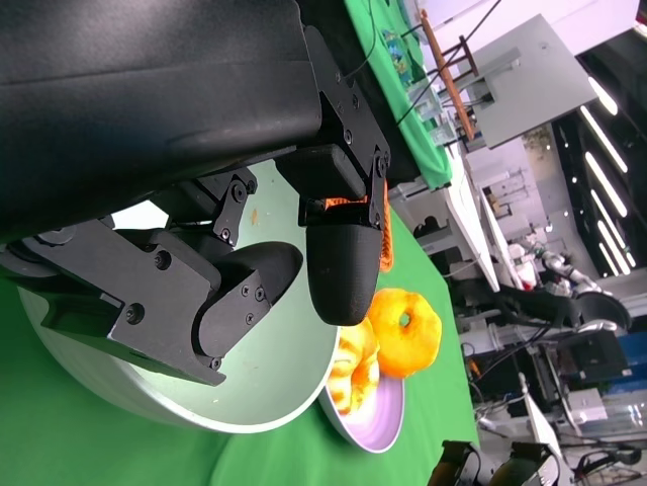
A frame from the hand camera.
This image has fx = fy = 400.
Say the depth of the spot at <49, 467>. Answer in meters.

I'd say 0.182 m.

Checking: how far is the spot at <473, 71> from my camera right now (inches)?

Looks like 45.0 in.

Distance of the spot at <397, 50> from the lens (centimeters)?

Somewhere near 93.8 cm.

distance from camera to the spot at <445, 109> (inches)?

Somewhere near 40.6 in.

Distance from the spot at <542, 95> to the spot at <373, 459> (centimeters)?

The distance is about 130.3 cm.

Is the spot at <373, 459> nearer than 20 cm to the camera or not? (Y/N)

N

